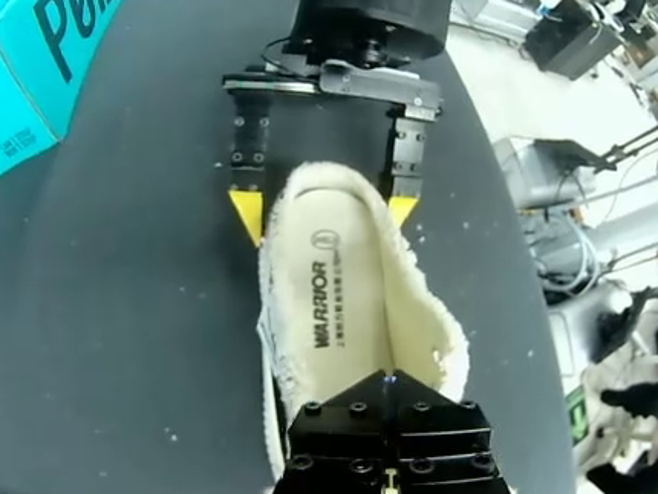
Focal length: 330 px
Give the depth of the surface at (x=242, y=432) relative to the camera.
about 18.1 centimetres

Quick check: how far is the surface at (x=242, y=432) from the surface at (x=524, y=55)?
about 245.3 centimetres

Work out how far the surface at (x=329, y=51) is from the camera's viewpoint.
about 14.7 centimetres

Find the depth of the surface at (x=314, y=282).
about 18.7 centimetres

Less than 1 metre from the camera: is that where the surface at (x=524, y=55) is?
no

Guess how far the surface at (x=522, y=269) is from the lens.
about 25.7 centimetres

